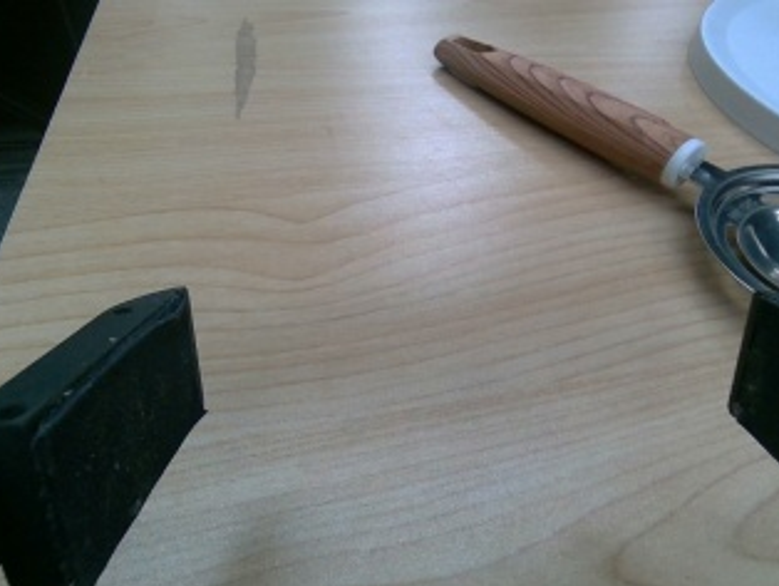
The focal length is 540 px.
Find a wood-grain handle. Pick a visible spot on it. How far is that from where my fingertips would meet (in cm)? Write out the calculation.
Where the fingertips would meet: at (458, 328), depth ≈ 11.2 cm
Wood-grain handle: at (609, 127), depth ≈ 18.7 cm
Forward = object depth - fingertip depth = 18.7 - 11.2 = 7.5 cm
Right of the fingertips ≈ 6.0 cm
Down from the fingertips ≈ -6.6 cm
Straight-line distance = √(forward² + right² + down²) = √(7.5² + 6.0² + (-6.6)²) = 11.7 cm
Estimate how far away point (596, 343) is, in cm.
14.6
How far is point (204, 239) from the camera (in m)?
0.167
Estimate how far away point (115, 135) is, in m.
0.202
